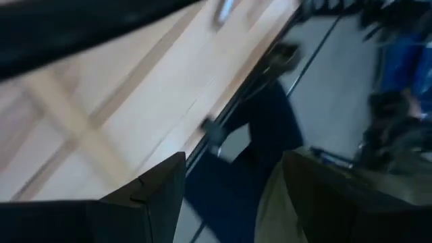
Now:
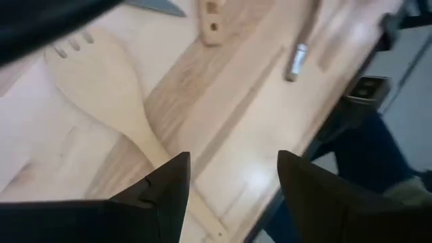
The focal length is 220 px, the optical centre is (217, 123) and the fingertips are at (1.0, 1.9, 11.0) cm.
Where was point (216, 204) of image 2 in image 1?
[130, 157]
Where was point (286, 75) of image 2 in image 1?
[215, 18]
